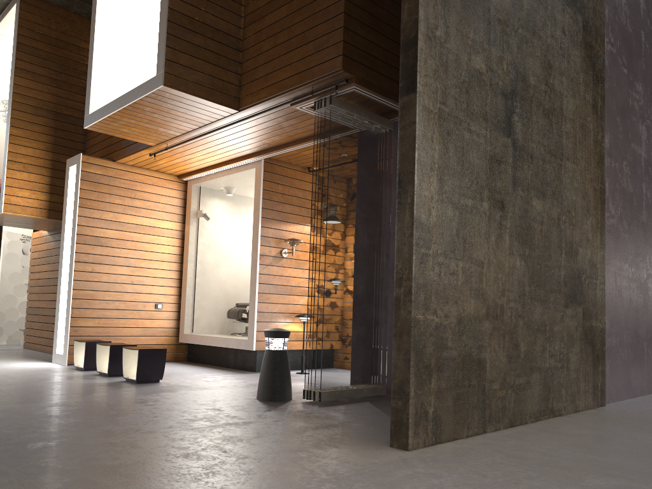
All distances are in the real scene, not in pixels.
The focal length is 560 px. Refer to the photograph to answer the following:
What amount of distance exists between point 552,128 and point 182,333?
6390mm

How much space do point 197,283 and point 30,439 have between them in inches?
232

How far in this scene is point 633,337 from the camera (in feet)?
21.9

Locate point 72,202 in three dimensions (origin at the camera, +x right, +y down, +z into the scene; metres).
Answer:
(-3.74, -1.04, 8.33)

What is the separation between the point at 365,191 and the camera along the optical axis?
584cm

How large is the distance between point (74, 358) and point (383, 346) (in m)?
4.36

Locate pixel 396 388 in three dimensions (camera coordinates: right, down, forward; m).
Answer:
(0.46, 0.75, 3.65)

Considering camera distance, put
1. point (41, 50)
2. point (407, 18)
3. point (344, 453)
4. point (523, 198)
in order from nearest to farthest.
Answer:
point (344, 453) < point (407, 18) < point (523, 198) < point (41, 50)

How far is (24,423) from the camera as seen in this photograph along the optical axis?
399cm

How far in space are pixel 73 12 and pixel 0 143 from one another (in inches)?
103

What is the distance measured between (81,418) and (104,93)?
4.51m

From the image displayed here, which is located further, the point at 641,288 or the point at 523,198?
the point at 641,288

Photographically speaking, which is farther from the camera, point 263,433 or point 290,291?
point 290,291

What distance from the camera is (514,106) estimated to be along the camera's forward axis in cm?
467

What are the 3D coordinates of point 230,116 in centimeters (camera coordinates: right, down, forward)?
(-108, -178, 642)

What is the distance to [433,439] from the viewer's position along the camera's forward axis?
373 cm

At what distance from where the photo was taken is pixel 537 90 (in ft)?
16.3

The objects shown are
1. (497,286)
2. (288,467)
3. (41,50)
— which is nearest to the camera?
(288,467)

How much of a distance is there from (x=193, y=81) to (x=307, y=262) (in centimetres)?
341

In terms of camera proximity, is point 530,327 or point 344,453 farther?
point 530,327

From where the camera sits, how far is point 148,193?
8.98 meters

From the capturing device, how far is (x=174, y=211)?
929cm

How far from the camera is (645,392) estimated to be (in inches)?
273
